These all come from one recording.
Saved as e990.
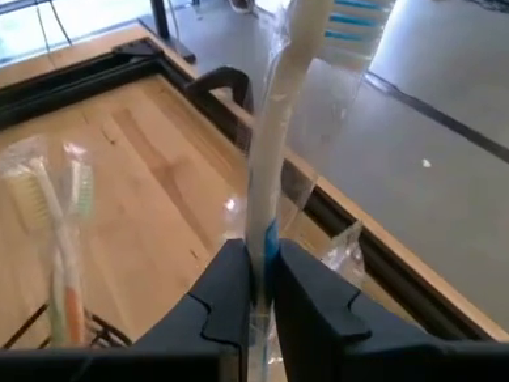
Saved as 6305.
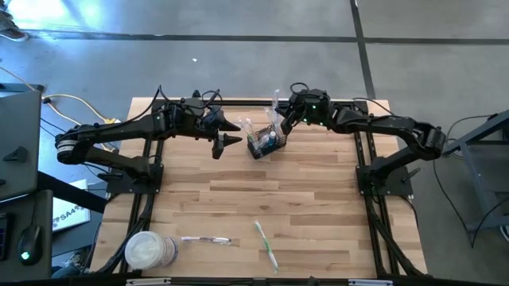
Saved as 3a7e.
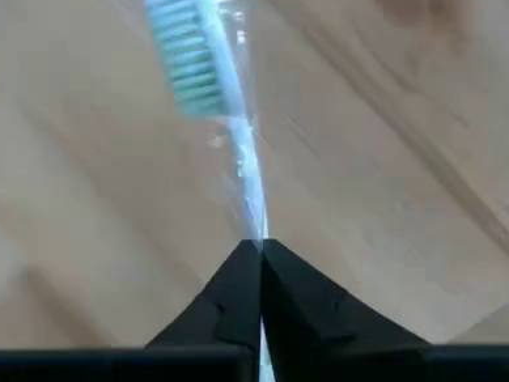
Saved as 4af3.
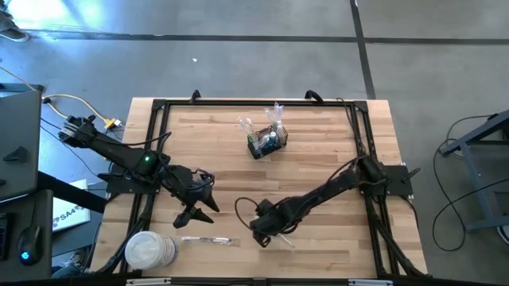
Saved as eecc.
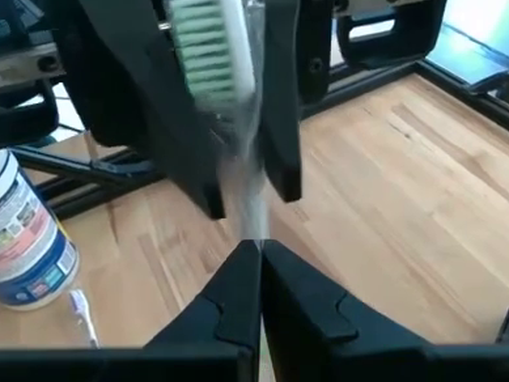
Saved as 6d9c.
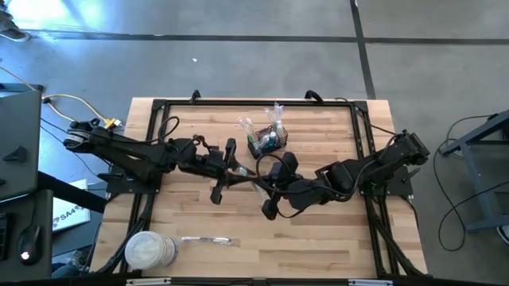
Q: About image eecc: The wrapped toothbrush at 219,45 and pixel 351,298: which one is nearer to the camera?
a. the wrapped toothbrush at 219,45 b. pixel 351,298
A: b
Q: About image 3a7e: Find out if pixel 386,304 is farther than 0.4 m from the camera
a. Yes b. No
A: b
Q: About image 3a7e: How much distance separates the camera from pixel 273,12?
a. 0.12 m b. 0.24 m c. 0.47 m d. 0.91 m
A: a
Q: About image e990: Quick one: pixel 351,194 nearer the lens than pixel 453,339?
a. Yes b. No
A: b
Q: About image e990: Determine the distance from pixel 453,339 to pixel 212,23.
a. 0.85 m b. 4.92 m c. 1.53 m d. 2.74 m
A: d
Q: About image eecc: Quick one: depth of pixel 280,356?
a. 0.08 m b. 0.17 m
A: a
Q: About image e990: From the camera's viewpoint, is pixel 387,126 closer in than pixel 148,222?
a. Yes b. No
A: b
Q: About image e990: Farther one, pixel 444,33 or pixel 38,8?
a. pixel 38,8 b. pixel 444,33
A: a
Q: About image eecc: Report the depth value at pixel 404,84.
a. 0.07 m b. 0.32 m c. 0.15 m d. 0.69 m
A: d
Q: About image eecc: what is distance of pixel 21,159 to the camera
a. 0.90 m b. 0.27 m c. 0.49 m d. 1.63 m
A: c
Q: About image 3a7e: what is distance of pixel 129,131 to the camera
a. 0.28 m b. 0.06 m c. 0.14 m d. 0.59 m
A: c
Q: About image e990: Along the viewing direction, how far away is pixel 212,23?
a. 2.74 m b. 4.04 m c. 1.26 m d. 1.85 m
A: a
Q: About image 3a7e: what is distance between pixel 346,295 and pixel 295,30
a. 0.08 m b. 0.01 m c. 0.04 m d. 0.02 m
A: a
